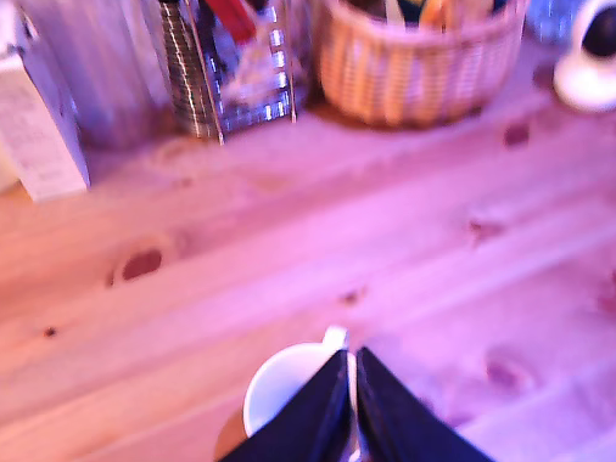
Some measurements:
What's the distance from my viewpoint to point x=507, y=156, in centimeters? 57.1 cm
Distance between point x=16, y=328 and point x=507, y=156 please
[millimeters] 487 mm
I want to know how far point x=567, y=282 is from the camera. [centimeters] 47.3 cm
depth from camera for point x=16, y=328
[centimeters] 46.9 cm
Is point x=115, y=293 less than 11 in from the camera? no
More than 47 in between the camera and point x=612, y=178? no
